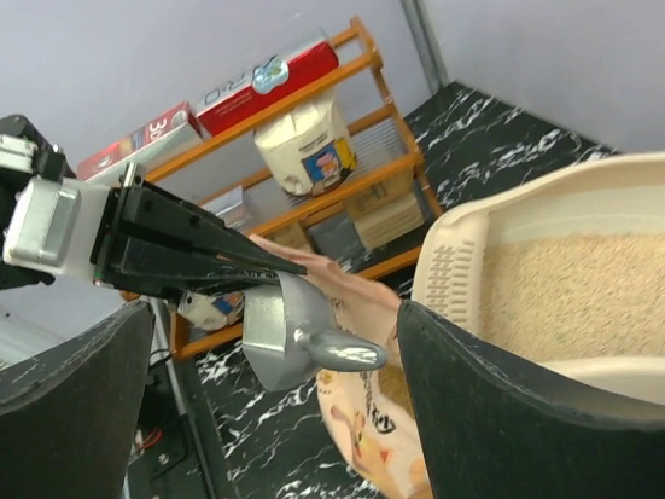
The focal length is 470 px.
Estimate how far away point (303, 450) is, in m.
0.615
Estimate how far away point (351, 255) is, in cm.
77.0
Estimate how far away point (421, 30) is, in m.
0.875
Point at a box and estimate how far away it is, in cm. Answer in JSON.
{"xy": [309, 58], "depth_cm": 56.5}
